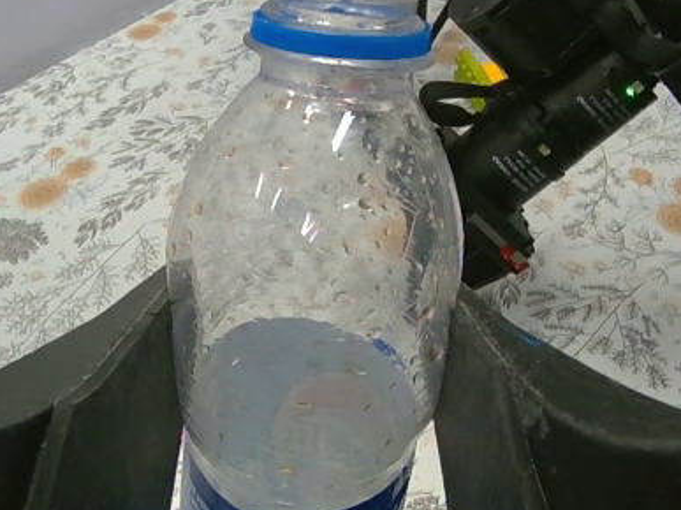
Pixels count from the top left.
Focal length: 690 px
Give me the range from the camera to pixel 609,55. 35.8 centimeters, roughly.
Is pixel 131,55 nearer the camera than pixel 109,475, or is it the reverse? Pixel 109,475 is in front.
i need the depth for pixel 23,46 I'd say 72.5 centimeters.
How far is pixel 567,48 away from pixel 301,306? Around 29.0 centimeters, point to point.
